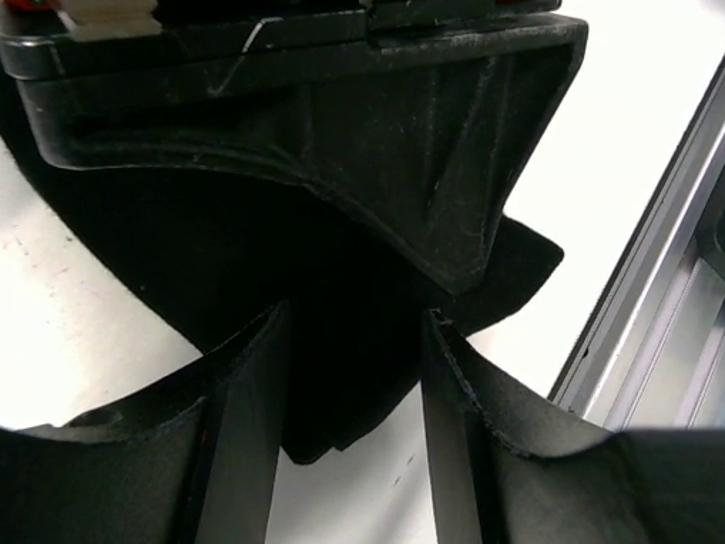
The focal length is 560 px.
Prompt: Find the depth of point <385, 210>. Tell me briefly.
Response: Its depth is about 12.1 centimetres.

Prompt: Find the depth of point <473, 338>. Tell me briefly.
Response: Its depth is about 19.6 centimetres.

Prompt: Find the depth of point <409, 211>. Tell me briefly.
Response: Its depth is about 12.6 centimetres.

Prompt: Find the depth of point <715, 26>. Tell me briefly.
Response: Its depth is about 27.5 centimetres.

Prompt: Find the depth of point <26, 379>. Tell me briefly.
Response: Its depth is about 14.6 centimetres.

Prompt: Find the depth of point <437, 173>. Tell me briefly.
Response: Its depth is about 12.3 centimetres.

Prompt: depth from camera for point <265, 416>
Tell me briefly.
Response: About 11.4 centimetres from the camera.

Prompt: How far would I have to move to get from point <26, 379> to point <385, 210> in a straight line? Tell me briefly.
Response: Approximately 10.3 centimetres.

